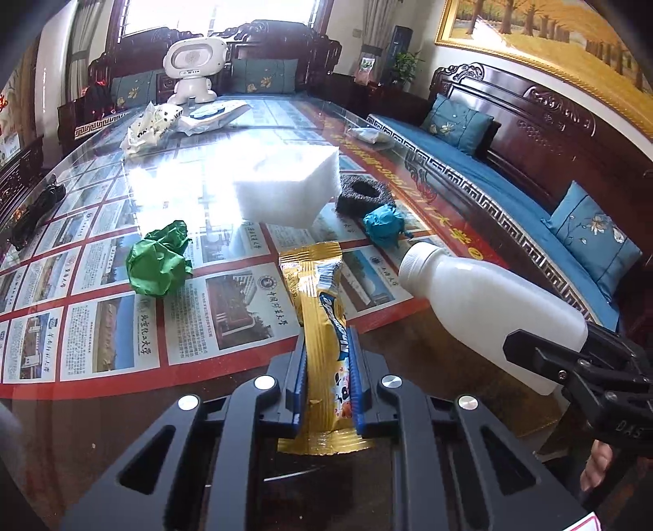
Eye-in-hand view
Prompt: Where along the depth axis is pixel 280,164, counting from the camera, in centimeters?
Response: Roughly 22.3 cm.

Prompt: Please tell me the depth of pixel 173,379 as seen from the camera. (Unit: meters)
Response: Roughly 0.126 m.

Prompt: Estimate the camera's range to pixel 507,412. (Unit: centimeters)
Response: Roughly 14.6 cm.

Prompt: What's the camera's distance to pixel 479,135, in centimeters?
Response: Roughly 115.9 cm.

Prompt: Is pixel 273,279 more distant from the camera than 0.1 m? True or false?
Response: True.

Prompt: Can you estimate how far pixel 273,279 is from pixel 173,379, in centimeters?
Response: Roughly 11.0 cm.

